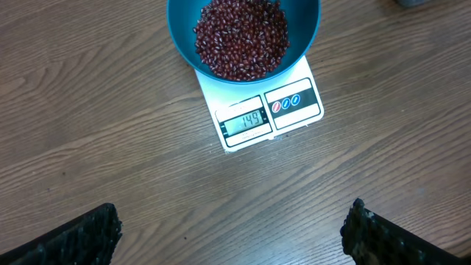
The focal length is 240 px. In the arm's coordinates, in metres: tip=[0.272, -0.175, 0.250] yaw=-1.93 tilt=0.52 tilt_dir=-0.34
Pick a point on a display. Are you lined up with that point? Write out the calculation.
Display: pixel (249, 121)
Spot straight below the gripper: (237, 168)
Gap right in the image ≈ 0.016 m
Gap up in the image ≈ 0.067 m
Image right, in the arm's axes = (cos(yaw), sin(yaw)) = (cos(-1.93), sin(-1.93)) = (-0.352, -0.936)
Image up, in the arm's axes = (-sin(yaw), cos(yaw)) = (0.936, -0.352)
Move = gap right × image right + gap up × image up = 0.016 × (-0.352, -0.936) + 0.067 × (0.936, -0.352) = (0.057, -0.039) m
New position = tip + move = (0.272, -0.175) + (0.057, -0.039) = (0.329, -0.214) m
Length of the move = √(0.057² + (-0.039)²) = 0.069 m
Lined up (within 0.02 m)? 0.069 ≥ 0.02, so no
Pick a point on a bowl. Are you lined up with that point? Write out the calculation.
Bowl: pixel (302, 18)
Spot straight below the gripper: (237, 168)
Gap right in the image ≈ 0.080 m
Gap up in the image ≈ 0.189 m
Image right, in the arm's axes = (cos(yaw), sin(yaw)) = (cos(-1.93), sin(-1.93)) = (-0.352, -0.936)
Image up, in the arm's axes = (-sin(yaw), cos(yaw)) = (0.936, -0.352)
Move = gap right × image right + gap up × image up = 0.080 × (-0.352, -0.936) + 0.189 × (0.936, -0.352) = (0.149, -0.141) m
New position = tip + move = (0.272, -0.175) + (0.149, -0.141) = (0.421, -0.316) m
Length of the move = √(0.149² + (-0.141)²) = 0.205 m
Lined up (within 0.02 m)? 0.205 ≥ 0.02, so no
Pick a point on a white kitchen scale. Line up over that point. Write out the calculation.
White kitchen scale: pixel (260, 110)
Spot straight below the gripper: (237, 168)
Gap right in the image ≈ 0.033 m
Gap up in the image ≈ 0.083 m
Image right, in the arm's axes = (cos(yaw), sin(yaw)) = (cos(-1.93), sin(-1.93)) = (-0.352, -0.936)
Image up, in the arm's axes = (-sin(yaw), cos(yaw)) = (0.936, -0.352)
Move = gap right × image right + gap up × image up = 0.033 × (-0.352, -0.936) + 0.083 × (0.936, -0.352) = (0.066, -0.060) m
New position = tip + move = (0.272, -0.175) + (0.066, -0.060) = (0.338, -0.235) m
Length of the move = √(0.066² + (-0.060)²) = 0.089 m
Already lined up (within 0.02 m)? 0.089 ≥ 0.02, so no
